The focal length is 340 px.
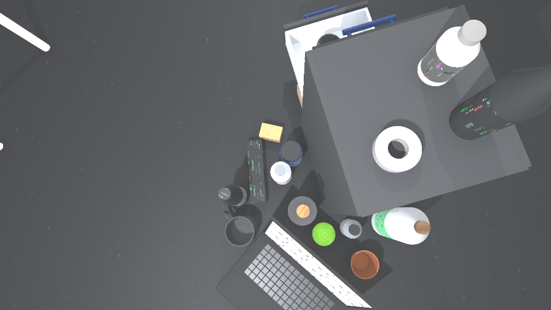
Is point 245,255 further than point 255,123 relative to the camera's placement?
No

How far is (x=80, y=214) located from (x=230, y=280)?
541mm

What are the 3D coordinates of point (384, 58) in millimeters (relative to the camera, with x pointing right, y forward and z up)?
(182, 564, 161)

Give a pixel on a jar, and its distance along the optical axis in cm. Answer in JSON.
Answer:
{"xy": [291, 153], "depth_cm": 97.3}

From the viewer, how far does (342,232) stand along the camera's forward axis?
3.355 feet

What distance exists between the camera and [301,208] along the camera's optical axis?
0.766m

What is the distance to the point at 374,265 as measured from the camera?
975 millimetres

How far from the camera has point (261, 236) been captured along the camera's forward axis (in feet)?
3.427

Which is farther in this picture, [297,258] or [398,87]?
[297,258]

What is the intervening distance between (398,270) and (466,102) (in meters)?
0.679

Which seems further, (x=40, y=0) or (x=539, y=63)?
(x=40, y=0)

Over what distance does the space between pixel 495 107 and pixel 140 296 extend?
41.87 inches

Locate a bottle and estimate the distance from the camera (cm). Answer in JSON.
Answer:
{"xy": [302, 210], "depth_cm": 76.5}

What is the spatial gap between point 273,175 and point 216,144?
25.9 cm

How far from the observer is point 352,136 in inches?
21.54

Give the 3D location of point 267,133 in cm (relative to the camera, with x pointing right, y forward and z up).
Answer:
(-2.4, 107.1, 6.9)

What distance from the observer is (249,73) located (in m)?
1.143

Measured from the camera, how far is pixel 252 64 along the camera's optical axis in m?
1.147

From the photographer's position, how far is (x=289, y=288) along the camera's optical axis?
101.6cm

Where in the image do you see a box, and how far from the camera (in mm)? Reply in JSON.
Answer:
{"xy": [270, 132], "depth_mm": 1071}
